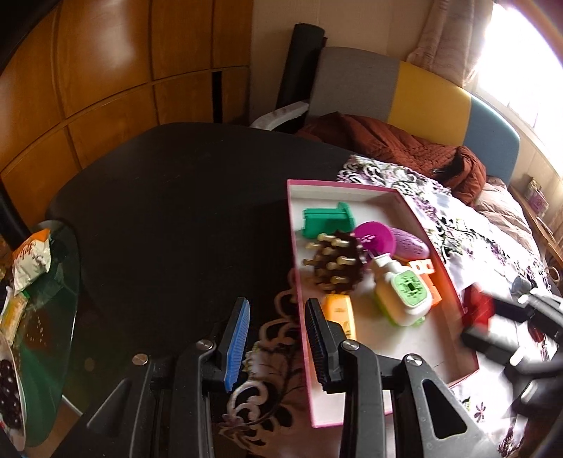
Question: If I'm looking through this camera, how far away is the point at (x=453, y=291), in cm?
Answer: The point at (x=453, y=291) sits about 18.7 cm away.

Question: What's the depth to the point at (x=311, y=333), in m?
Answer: Depth: 0.095 m.

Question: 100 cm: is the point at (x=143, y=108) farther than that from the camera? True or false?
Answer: False.

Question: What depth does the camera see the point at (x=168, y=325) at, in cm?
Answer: Roughly 18.6 cm from the viewpoint.

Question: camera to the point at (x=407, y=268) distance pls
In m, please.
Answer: I'd estimate 0.189 m.

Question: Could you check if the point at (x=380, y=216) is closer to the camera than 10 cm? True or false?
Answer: False.

